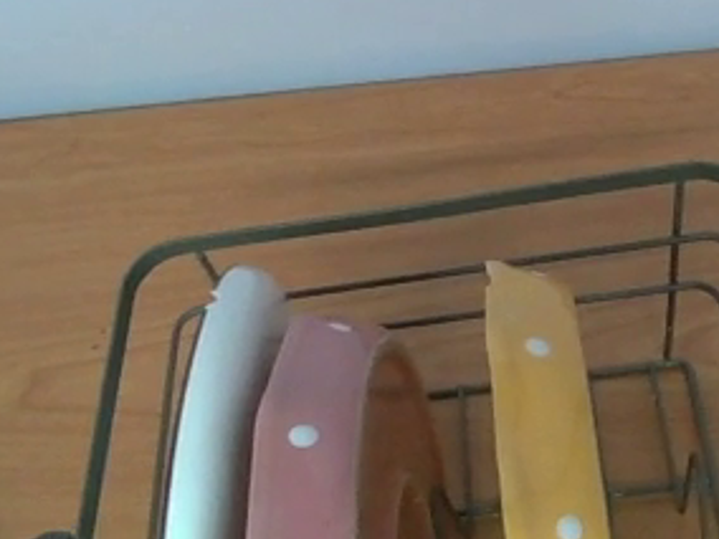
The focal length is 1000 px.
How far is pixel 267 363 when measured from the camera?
29.4cm

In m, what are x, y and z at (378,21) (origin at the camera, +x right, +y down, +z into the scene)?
(0.012, -0.145, 0.576)

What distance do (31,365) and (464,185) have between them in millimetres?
253

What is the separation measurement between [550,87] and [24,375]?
13.11 inches

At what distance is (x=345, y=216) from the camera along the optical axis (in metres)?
0.524

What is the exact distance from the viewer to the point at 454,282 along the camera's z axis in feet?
1.673

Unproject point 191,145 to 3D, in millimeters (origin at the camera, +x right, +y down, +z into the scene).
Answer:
(-102, -76, 613)

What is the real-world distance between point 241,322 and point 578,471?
0.110 m

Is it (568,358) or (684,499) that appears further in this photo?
(684,499)

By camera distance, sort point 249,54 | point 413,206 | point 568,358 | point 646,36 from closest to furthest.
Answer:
1. point 568,358
2. point 413,206
3. point 646,36
4. point 249,54

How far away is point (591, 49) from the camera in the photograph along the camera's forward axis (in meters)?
0.575

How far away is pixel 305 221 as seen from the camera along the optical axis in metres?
0.555

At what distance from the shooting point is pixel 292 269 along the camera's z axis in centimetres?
54.1

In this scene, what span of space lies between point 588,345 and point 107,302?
26.4 centimetres

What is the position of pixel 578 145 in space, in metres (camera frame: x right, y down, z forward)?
(0.121, -0.068, 0.539)

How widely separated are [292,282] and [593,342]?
164mm

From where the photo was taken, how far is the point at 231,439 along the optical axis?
269 millimetres

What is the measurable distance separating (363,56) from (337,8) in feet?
0.131

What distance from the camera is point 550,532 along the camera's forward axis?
0.775 ft

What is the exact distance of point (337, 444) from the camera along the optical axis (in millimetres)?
266

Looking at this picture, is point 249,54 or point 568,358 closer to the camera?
point 568,358

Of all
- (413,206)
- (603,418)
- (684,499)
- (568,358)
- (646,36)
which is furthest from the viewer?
(646,36)

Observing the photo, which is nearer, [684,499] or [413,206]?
[684,499]
